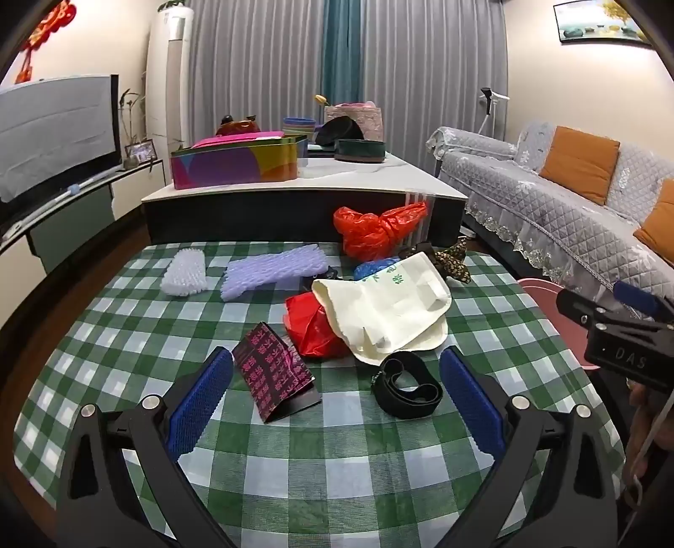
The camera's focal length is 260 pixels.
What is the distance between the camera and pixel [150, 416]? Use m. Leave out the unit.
0.054
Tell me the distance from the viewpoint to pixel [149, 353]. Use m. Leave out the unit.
0.217
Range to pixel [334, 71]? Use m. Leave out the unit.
1.599
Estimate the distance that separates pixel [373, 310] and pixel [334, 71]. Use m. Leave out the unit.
2.121
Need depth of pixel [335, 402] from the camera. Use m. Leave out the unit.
0.197
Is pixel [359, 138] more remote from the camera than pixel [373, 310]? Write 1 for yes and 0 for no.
1
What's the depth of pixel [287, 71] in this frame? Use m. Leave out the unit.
1.626
